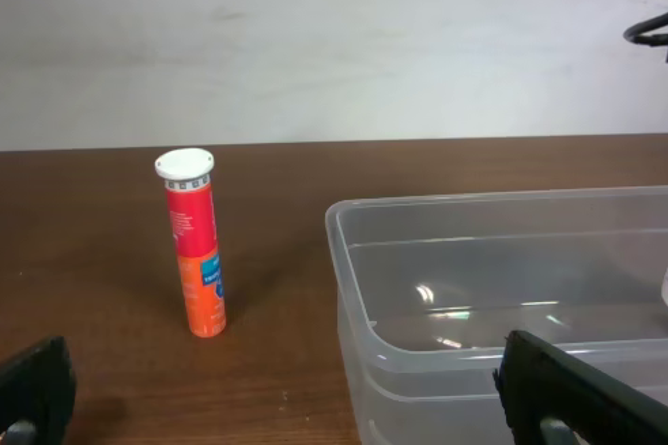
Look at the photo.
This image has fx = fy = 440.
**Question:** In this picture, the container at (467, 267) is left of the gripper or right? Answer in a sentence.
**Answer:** To grasp the container at (467, 267), the jaws have to slide right.

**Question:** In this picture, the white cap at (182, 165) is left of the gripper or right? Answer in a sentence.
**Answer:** To grasp the white cap at (182, 165), the jaws have to slide left.

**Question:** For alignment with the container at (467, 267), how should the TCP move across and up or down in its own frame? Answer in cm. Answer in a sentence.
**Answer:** The sideways and vertical offset from the gripper's axis to the container at (467, 267) is 13.0 cm right and 11.4 cm down.

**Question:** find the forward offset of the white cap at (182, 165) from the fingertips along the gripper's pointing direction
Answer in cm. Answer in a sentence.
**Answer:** The forward distance from the fingertips along the gripper's axis to the white cap at (182, 165) is 17.4 cm.

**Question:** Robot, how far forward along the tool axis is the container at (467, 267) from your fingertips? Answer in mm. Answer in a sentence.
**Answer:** The approach-axis offset between the TCP and the container at (467, 267) is 199 mm.

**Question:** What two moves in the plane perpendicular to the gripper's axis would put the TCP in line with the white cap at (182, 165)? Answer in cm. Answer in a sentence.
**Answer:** The sideways and vertical offset from the gripper's axis to the white cap at (182, 165) is 6.4 cm left and 2.4 cm down.

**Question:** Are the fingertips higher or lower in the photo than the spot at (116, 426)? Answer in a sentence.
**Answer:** The fingertips are higher in the photo.

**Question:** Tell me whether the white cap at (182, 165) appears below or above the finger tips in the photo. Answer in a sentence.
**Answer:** The white cap at (182, 165) appears above the finger tips in the photo.

